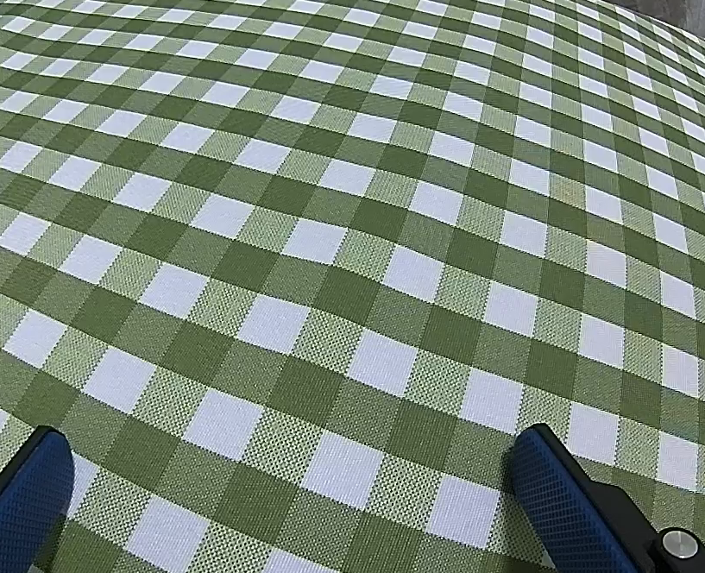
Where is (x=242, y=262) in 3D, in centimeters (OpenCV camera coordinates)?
(-3.0, -0.7, 14.3)

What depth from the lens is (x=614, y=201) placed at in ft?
0.571

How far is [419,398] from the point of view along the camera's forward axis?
0.409ft

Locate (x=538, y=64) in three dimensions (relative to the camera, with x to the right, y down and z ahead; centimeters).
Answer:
(9.0, -10.3, 22.5)

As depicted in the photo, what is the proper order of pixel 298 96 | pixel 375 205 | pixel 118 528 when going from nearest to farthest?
pixel 118 528 → pixel 375 205 → pixel 298 96

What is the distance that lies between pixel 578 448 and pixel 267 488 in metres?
0.076

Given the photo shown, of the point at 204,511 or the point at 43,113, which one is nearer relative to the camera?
the point at 204,511

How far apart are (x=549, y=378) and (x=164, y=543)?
0.101 metres

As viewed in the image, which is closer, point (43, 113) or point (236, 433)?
point (236, 433)

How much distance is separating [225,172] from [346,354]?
0.241ft

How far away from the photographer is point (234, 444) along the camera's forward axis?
0.370 ft

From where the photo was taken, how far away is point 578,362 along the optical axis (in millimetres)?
134

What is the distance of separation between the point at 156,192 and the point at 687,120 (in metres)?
0.246

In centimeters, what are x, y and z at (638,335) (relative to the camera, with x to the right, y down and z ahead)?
(8.5, 1.4, 14.1)

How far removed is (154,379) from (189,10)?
198 millimetres

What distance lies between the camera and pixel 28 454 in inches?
3.38

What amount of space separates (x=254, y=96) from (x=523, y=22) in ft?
0.522

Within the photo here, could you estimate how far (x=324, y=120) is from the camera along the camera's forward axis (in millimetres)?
182

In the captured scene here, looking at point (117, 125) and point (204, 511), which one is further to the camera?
point (117, 125)

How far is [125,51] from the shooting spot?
20.5 centimetres

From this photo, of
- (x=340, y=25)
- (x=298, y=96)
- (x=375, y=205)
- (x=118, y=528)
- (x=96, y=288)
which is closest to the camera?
(x=118, y=528)

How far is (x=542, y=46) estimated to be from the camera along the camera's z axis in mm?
237

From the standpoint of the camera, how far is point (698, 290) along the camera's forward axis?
15.5 centimetres
